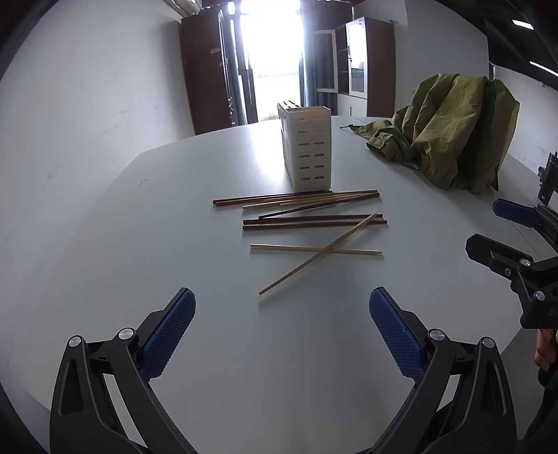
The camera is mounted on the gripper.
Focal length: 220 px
How far is the table at 195,216 to the olive green jacket at 450,129? [mm] Use a full sentence.
Answer:
The straight-line distance between the table at 195,216 and the olive green jacket at 450,129 is 642 millimetres.
i need the depth for the olive green jacket at 450,129
[mm] Use a full sentence.
Answer:
The distance between the lens and the olive green jacket at 450,129 is 376 millimetres.
How far away does the cream slotted utensil holder at 312,150 sit from the point where this was shot? [mm] Use a full sentence.
Answer:
Looking through the camera, the cream slotted utensil holder at 312,150 is about 366 millimetres away.
What's the camera's distance to the table at 195,216? [mm] Use a full sentence.
Answer:
The camera sees the table at 195,216 at a depth of 399 millimetres.
